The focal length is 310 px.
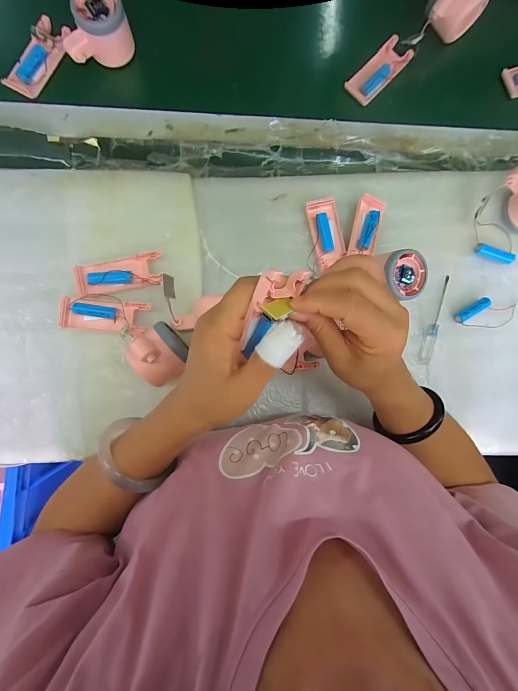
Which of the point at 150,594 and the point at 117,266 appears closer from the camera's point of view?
the point at 150,594

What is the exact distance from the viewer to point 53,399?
373 millimetres

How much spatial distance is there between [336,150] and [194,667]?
19.92 inches

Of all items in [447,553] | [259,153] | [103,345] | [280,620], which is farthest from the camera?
[259,153]

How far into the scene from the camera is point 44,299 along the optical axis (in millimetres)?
375

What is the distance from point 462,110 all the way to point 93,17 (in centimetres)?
55.1

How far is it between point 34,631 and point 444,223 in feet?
1.810

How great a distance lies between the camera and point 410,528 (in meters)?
0.213

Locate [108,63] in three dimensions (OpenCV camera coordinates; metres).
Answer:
(-0.195, -0.366, 0.404)

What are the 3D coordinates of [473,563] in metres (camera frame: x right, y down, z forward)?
(0.134, 0.136, 0.192)

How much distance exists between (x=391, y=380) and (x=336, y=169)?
30.6 centimetres

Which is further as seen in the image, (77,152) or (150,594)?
(77,152)

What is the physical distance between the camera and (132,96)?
46.4cm

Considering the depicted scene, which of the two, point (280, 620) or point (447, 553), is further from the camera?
point (447, 553)

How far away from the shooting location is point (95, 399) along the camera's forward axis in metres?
0.372

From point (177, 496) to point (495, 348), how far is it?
0.437 meters

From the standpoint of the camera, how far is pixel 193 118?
40.7 centimetres

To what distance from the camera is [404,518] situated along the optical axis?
22.0cm

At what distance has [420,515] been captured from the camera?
221mm

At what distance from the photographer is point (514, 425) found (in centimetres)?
41.8

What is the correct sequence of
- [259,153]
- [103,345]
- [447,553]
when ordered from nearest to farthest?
1. [447,553]
2. [103,345]
3. [259,153]

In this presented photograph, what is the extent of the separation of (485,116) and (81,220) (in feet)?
2.114

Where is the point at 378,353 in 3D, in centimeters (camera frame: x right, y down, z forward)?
(8.6, 0.6, 22.1)
